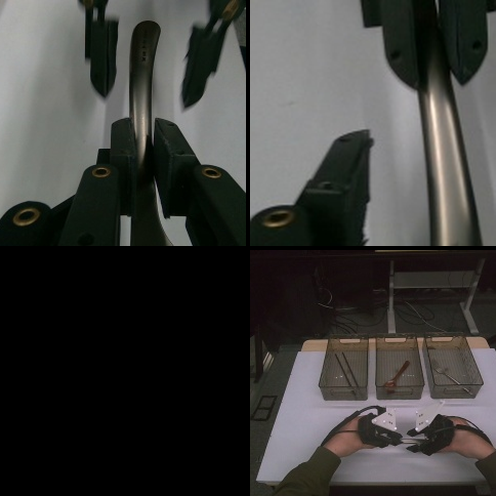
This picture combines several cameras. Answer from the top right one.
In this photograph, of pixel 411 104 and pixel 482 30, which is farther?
pixel 411 104

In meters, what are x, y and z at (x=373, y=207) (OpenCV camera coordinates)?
(0.001, 0.035, 0.147)

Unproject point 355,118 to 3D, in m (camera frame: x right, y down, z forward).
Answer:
(-0.007, -0.002, 0.162)

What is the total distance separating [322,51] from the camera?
17.6cm

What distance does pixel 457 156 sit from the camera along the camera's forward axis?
0.300 feet

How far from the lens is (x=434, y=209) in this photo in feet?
0.263

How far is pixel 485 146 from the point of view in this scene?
5.98 inches

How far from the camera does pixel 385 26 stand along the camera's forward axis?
0.090 meters

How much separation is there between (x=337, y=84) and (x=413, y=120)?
0.039 m

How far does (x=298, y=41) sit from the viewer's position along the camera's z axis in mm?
179

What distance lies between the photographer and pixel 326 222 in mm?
70

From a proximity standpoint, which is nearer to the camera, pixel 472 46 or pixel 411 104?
pixel 472 46

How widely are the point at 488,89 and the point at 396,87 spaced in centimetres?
4.3

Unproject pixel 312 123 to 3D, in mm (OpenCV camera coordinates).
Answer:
(-26, 0, 162)

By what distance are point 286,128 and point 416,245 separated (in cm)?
7.6

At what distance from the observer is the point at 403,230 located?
142mm

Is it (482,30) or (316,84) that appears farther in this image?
(316,84)

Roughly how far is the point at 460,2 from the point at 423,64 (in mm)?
22

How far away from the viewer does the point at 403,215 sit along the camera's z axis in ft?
0.474

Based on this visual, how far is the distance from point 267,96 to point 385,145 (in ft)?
0.197

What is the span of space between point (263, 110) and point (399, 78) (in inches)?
3.58
